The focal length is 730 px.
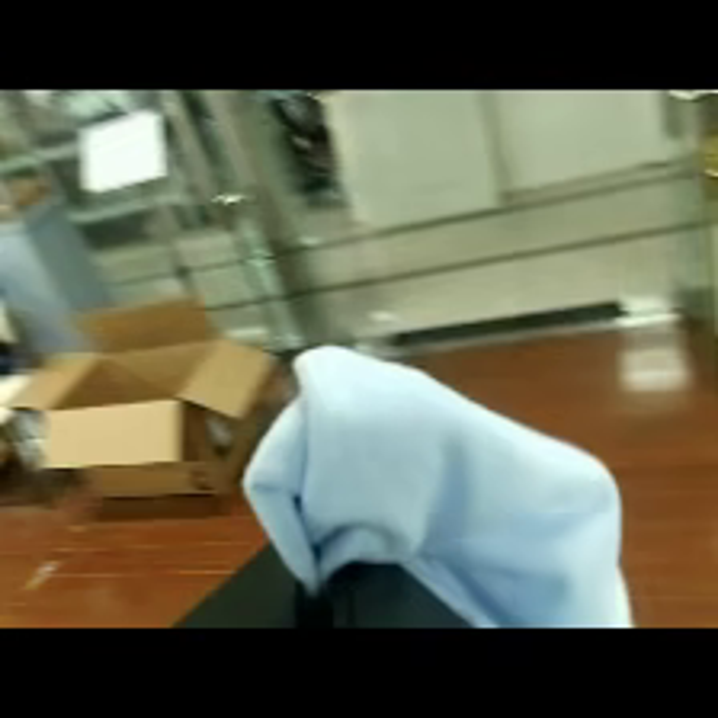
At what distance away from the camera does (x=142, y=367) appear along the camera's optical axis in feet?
10.182

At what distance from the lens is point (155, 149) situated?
3006 mm

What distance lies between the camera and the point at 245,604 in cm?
14.1

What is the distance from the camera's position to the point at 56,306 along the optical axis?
3.291 metres

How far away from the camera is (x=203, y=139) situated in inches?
118.55

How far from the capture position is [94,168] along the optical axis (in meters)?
3.100

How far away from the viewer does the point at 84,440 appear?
9.000ft

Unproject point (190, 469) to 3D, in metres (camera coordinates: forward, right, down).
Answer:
(2.572, -0.421, 0.246)

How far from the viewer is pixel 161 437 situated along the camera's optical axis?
8.484 feet

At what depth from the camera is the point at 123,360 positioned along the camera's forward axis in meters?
3.145
